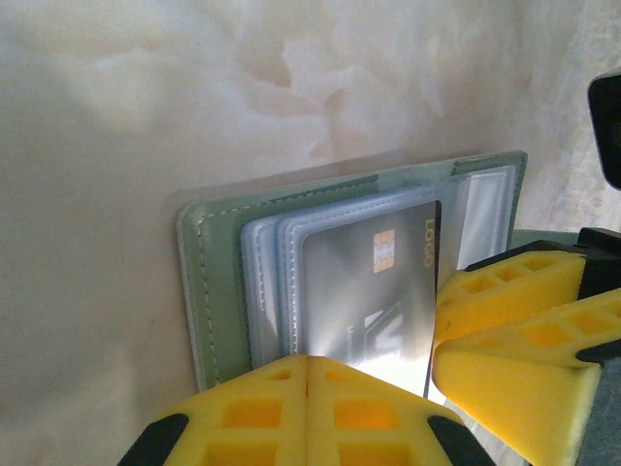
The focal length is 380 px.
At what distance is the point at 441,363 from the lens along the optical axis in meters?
0.112

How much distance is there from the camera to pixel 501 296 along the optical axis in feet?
0.422

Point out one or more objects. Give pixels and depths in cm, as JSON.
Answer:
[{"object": "grey card", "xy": [364, 291], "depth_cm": 10.2}, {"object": "table", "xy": [146, 116], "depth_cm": 6.6}, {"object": "holder", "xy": [218, 282], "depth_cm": 8.0}]

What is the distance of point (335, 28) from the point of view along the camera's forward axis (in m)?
0.092

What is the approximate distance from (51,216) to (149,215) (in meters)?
0.016

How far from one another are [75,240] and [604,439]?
0.411 ft

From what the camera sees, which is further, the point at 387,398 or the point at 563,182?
the point at 563,182

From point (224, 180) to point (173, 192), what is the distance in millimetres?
11

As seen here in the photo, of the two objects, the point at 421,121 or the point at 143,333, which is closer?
the point at 143,333

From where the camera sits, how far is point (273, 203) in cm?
8.6

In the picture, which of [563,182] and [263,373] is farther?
[563,182]

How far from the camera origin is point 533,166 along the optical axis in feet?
0.688

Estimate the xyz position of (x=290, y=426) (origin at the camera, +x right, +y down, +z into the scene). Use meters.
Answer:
(-0.002, 0.030, 0.061)

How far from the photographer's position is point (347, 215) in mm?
94

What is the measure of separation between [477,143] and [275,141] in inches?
4.18

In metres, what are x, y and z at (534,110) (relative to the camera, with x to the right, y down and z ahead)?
(0.118, -0.064, 0.193)

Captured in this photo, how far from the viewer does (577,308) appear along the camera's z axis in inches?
4.22

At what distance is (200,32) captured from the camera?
0.070m
